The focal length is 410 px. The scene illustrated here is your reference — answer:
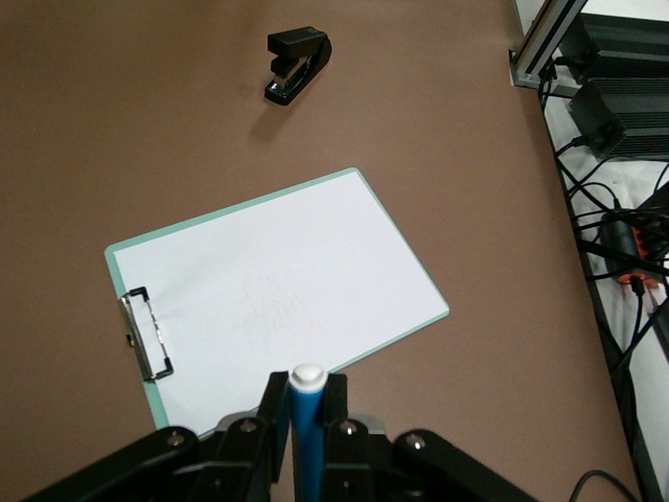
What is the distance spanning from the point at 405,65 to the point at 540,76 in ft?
0.78

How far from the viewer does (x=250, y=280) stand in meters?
0.43

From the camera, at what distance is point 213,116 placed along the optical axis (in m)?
0.54

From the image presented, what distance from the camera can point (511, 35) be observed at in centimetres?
74.1

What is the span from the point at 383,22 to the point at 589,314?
0.57 metres

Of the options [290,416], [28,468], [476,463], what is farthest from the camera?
[28,468]

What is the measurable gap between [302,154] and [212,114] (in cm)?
13.6

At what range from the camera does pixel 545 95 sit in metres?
0.67

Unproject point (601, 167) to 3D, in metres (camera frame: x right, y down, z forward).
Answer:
(0.399, -0.128, 0.604)

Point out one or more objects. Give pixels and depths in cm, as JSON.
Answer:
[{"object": "marker", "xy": [307, 418], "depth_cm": 14.7}]

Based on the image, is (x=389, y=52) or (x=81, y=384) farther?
(x=389, y=52)

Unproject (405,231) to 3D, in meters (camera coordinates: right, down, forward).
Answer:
(0.082, -0.025, 0.489)

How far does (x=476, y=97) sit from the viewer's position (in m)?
0.64

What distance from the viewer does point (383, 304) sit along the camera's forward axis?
0.43 m

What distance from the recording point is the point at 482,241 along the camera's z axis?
1.633ft

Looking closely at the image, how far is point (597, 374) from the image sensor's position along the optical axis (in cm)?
43.0

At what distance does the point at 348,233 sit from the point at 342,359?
0.15 m

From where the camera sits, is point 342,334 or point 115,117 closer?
point 342,334
